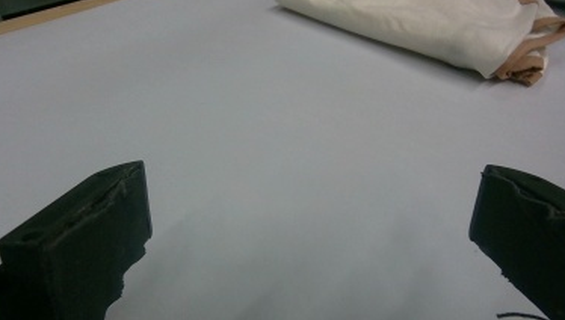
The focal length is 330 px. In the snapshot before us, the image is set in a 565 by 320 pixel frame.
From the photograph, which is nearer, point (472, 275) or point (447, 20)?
point (472, 275)

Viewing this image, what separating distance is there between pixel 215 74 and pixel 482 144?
181 mm

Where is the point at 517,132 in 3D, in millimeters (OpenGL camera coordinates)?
(140, 17, -195)

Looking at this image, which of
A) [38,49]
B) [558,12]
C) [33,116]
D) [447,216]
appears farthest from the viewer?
[558,12]

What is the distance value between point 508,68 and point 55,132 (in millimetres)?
298

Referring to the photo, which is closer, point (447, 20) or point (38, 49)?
point (447, 20)

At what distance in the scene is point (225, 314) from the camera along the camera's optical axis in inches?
4.82

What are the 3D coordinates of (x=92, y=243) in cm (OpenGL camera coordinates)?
(-3.8, -1.7, -6.5)

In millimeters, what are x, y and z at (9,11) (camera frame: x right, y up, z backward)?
(-1104, 603, -1316)

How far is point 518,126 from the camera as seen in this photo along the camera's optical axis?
0.199m

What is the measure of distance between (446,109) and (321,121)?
0.082 m

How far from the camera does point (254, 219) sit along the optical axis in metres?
0.152

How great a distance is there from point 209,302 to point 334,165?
92 mm

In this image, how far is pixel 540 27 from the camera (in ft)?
0.793

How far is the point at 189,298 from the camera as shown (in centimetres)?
12.7

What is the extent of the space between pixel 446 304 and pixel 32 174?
20.8 cm

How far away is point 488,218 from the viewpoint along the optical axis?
82 millimetres

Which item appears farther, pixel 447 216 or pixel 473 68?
pixel 473 68

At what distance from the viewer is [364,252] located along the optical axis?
0.458ft

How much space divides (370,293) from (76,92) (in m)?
0.228

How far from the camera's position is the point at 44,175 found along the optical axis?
0.567ft

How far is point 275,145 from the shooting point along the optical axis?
0.612ft

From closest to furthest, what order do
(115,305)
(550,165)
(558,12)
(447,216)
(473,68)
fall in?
1. (115,305)
2. (447,216)
3. (550,165)
4. (473,68)
5. (558,12)
